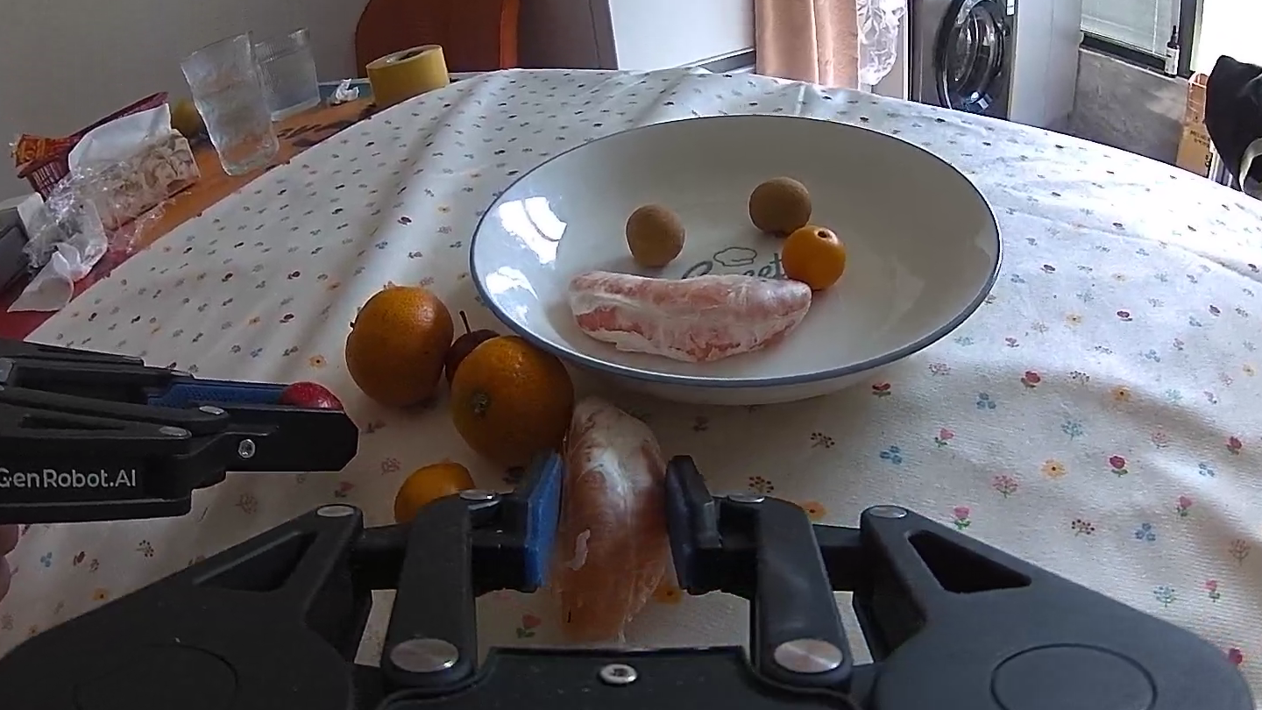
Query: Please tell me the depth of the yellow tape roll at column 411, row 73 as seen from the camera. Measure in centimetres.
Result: 58.0 cm
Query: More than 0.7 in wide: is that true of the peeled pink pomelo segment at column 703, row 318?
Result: Yes
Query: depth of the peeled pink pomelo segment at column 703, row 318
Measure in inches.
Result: 8.6 in
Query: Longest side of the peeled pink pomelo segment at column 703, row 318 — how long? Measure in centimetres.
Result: 8.1 cm
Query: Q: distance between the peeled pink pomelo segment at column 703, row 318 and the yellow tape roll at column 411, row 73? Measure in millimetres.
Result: 486 mm
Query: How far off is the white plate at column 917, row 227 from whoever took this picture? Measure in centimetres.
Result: 25.2 cm
